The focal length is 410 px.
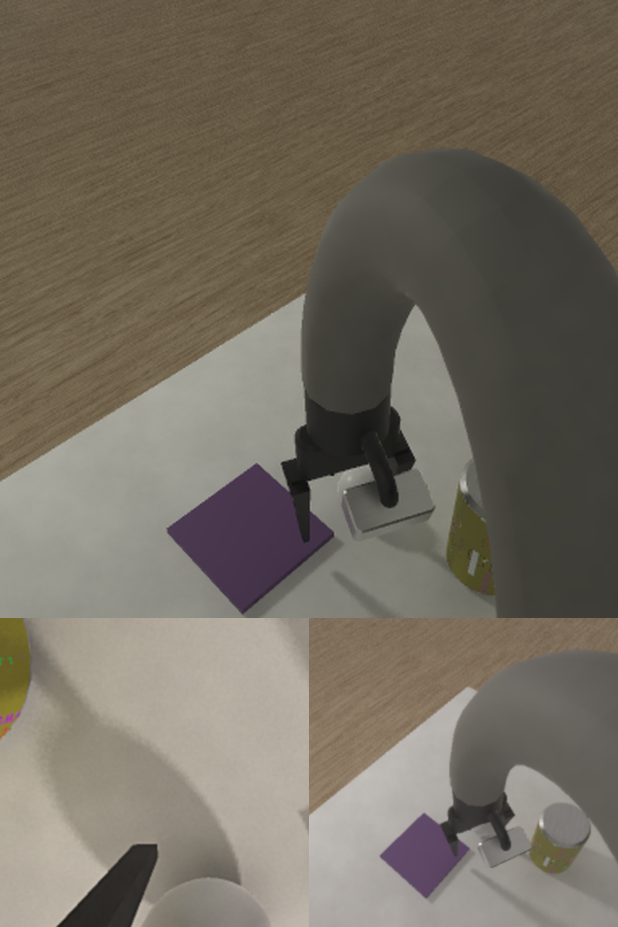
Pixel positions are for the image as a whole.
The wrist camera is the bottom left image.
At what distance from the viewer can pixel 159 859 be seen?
14.5 cm

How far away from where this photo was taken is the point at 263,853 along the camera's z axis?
134 millimetres

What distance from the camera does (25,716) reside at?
0.141 metres

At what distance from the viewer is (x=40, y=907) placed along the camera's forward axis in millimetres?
165

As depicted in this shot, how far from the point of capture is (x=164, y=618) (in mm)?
119

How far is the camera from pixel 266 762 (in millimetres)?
124

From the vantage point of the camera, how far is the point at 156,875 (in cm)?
14.8

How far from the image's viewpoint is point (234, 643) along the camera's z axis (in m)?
0.116
